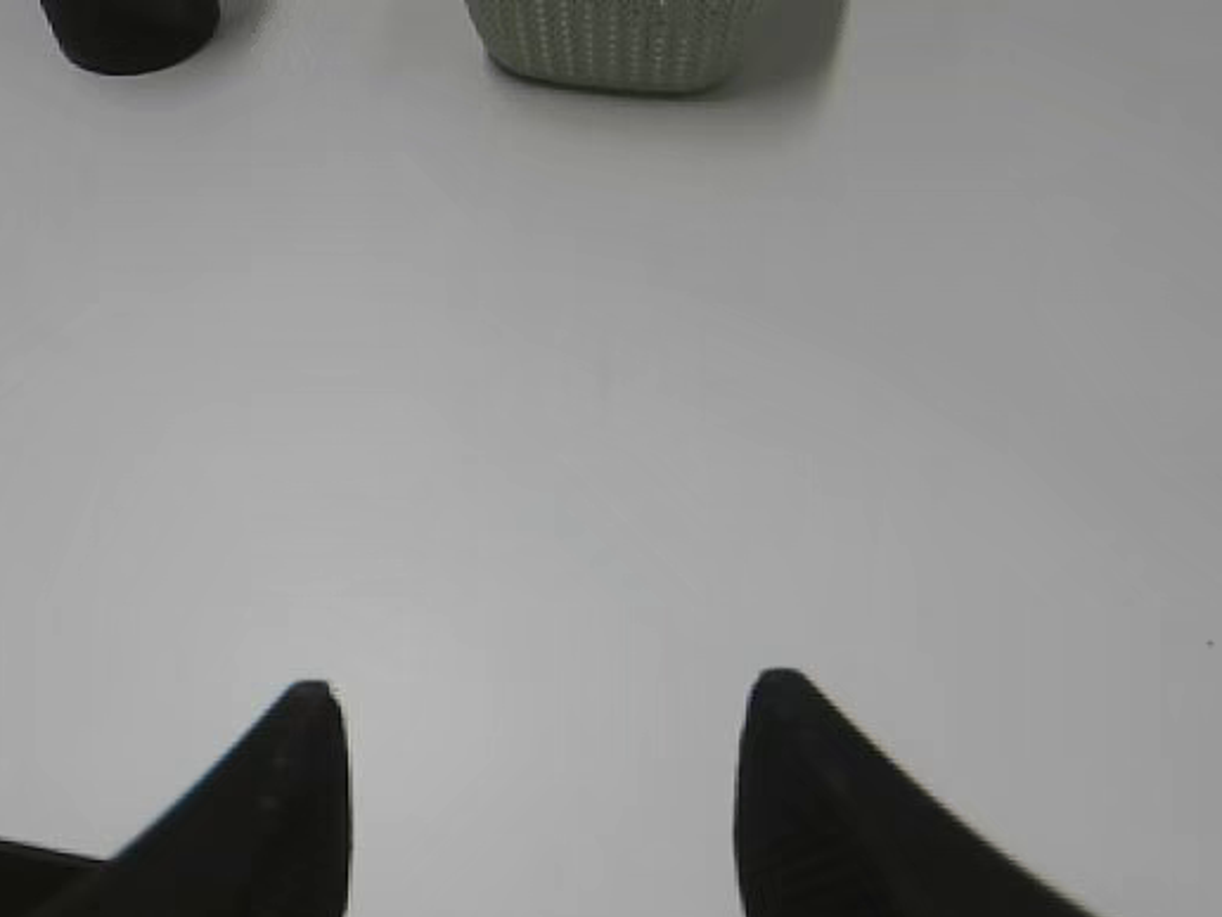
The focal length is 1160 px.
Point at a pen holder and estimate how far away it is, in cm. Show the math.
Pixel: (614, 46)
Opposite edges: (486, 46), (742, 46)
Size in the image = 742 - 486 = 256 px
Real size ≈ 11.1 cm
Distance = focal length × real size / size in the image = 1160 × 11.1 / 256 = 50.3 cm
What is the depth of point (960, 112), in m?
0.503
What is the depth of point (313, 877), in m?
0.105
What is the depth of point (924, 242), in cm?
46.4
